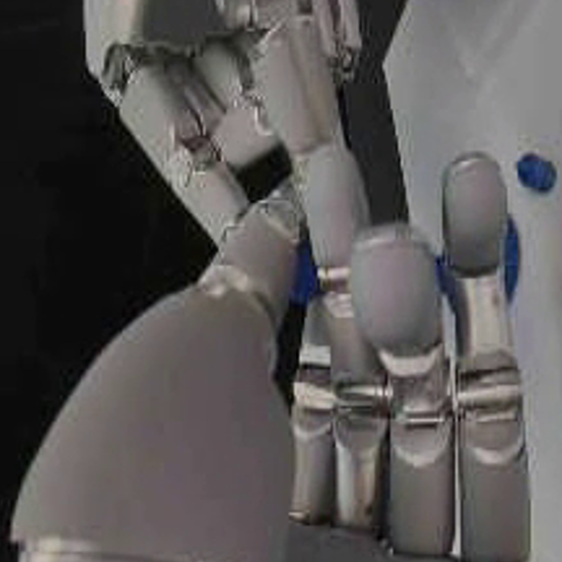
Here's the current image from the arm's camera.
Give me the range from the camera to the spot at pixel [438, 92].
Approximately 237 millimeters.

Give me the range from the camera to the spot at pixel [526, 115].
Approximately 148 millimeters.

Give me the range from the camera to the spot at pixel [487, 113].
Approximately 181 millimeters.

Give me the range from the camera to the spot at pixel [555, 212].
Approximately 132 millimeters.

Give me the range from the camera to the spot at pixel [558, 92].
Approximately 125 millimeters.

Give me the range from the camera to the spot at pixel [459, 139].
Approximately 213 millimeters.

